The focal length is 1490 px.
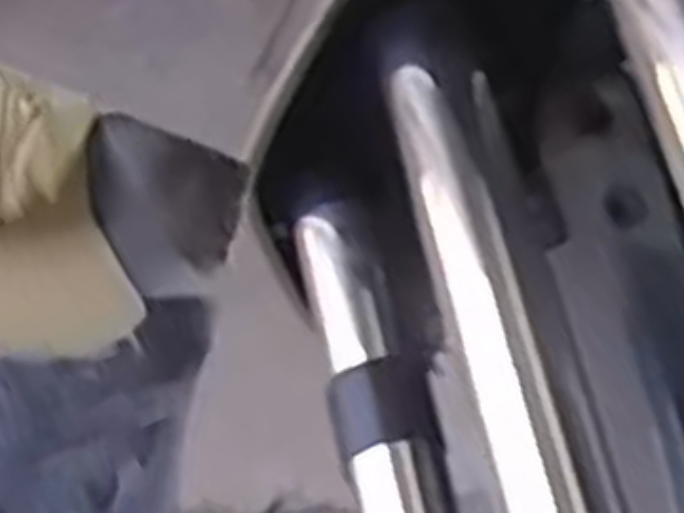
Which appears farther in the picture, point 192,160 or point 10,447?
point 10,447

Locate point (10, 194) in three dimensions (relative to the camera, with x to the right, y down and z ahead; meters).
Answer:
(-0.062, -0.012, 0.282)

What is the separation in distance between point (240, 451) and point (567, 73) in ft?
2.276

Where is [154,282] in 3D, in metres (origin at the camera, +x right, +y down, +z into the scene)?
(-0.037, 0.005, 0.299)

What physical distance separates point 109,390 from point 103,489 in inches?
0.94

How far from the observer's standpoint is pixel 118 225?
293 millimetres

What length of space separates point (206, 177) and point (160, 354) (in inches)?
1.61

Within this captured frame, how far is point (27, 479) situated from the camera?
322 mm

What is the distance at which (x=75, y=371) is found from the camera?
12.21 inches

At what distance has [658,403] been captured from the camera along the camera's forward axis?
34.10 inches

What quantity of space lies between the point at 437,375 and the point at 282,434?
68.7 centimetres

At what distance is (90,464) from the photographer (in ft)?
1.049

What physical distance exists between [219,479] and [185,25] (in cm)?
62.7

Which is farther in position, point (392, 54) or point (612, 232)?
point (612, 232)

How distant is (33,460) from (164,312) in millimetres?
48

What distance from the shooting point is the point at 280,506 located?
153.2 cm

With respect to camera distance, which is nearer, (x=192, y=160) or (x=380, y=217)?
(x=192, y=160)

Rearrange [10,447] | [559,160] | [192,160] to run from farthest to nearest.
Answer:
[559,160]
[10,447]
[192,160]

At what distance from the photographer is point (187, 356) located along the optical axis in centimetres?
30.5

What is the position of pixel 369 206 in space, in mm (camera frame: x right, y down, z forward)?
(14, -26, 779)

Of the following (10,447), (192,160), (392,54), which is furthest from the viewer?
(392,54)

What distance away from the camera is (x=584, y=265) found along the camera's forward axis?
85.1 centimetres

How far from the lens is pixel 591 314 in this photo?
84.5cm
